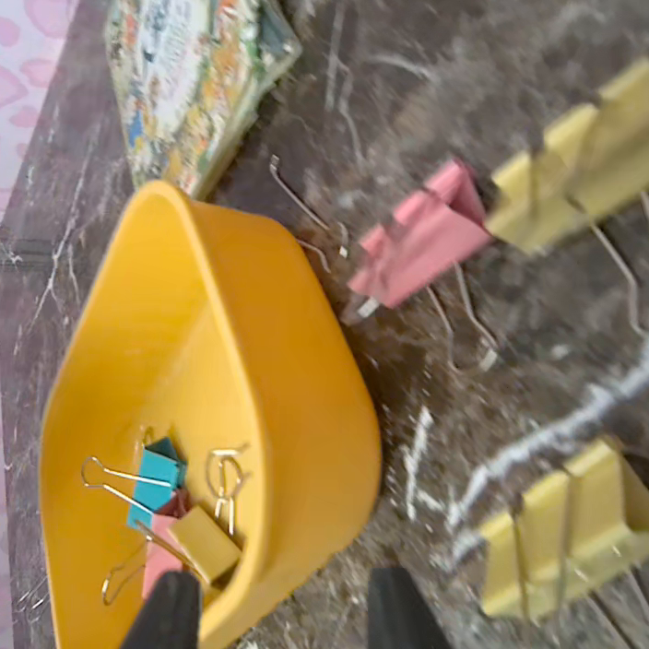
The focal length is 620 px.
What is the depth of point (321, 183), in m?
0.274
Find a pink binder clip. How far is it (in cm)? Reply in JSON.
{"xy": [436, 233], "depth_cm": 19.6}
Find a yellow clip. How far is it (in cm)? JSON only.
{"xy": [620, 145], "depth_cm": 14.7}
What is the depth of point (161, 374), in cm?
37.4
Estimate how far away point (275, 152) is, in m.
0.305
